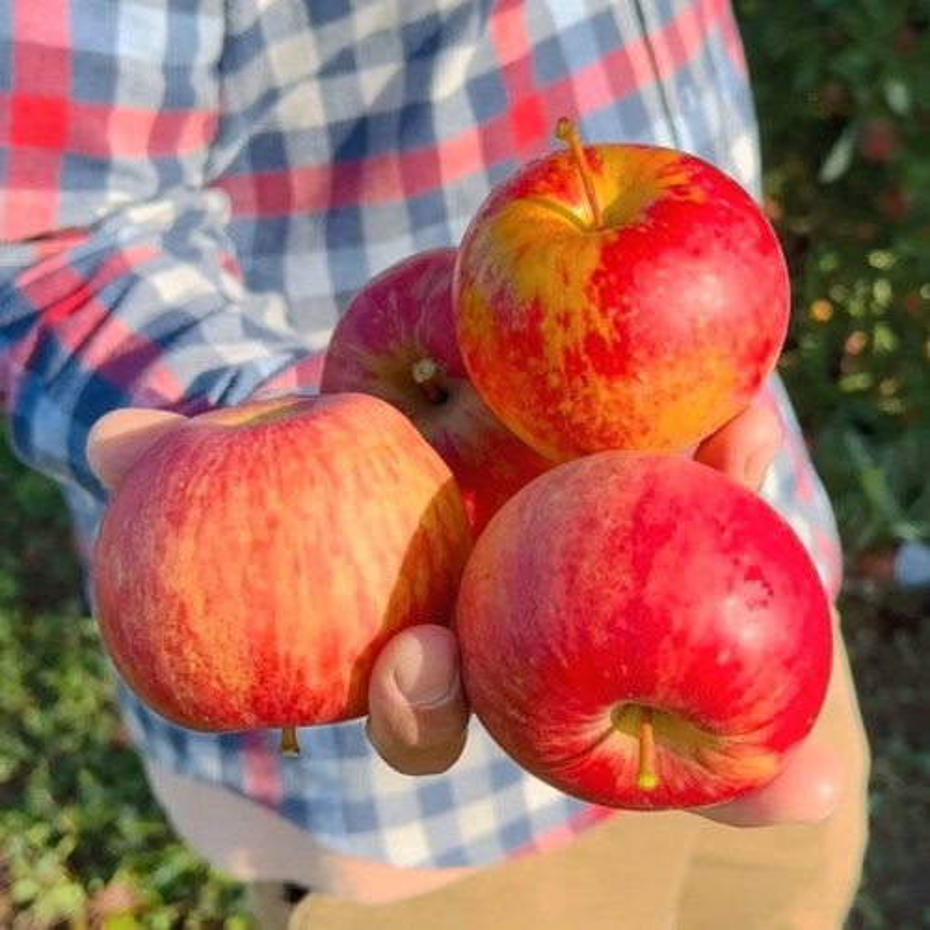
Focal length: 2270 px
[request] If I'm looking through this camera, how far away is the apple seen at (274, 560) in mm? Roughly is fine.
[reply] About 461 millimeters.
[request] Which is farther out, pixel (270, 692) or pixel (670, 97)?
[reply] Pixel (670, 97) is farther.
[request] What's the distance to the apple stem seen at (581, 164) from the camera position in mm? Roughly is fine.
[reply] Somewhere near 473 millimeters.
[request] What's the distance to pixel (757, 551) from the camera position in mm? Roughly is fine.
[reply] That's 449 millimeters.
